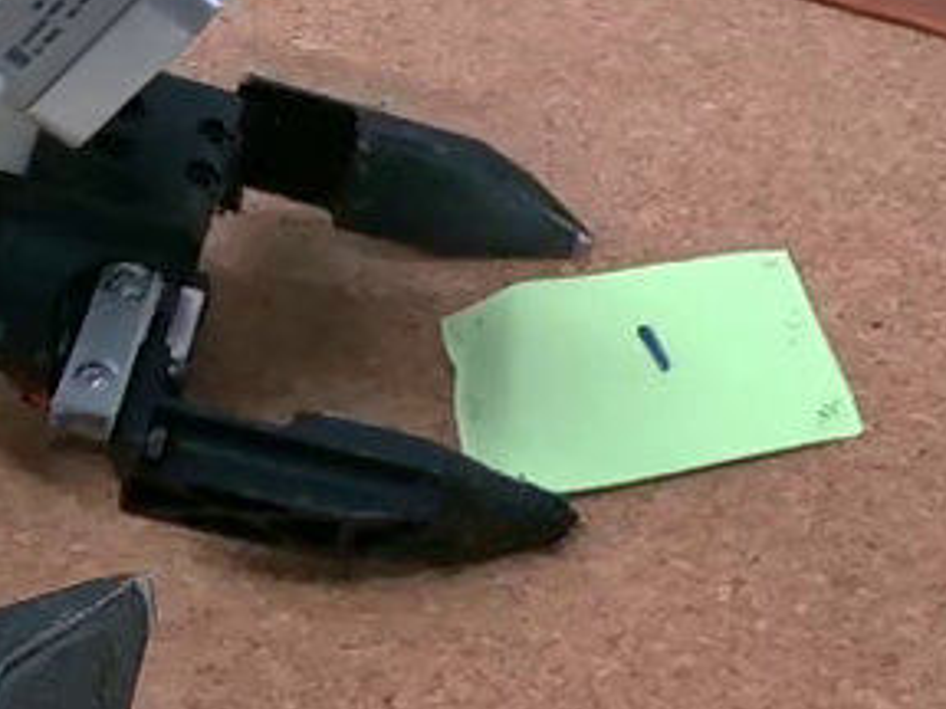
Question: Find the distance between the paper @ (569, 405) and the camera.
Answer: 24.9 centimetres

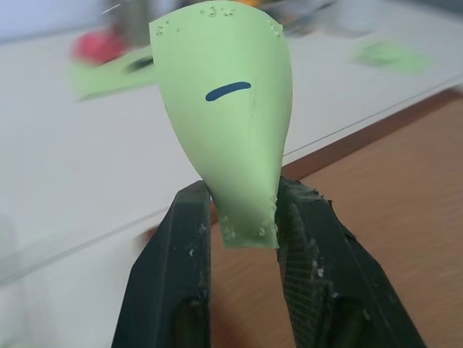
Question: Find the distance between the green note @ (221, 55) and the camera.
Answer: 9.4 centimetres

